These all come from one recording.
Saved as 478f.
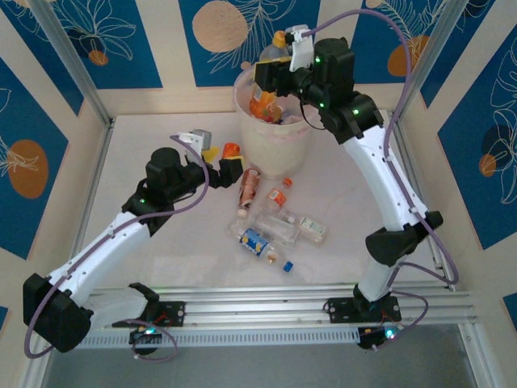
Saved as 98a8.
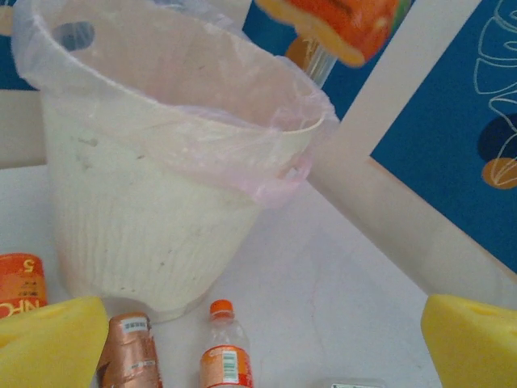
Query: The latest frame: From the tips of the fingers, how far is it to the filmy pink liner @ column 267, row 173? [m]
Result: 0.157m, roughly.
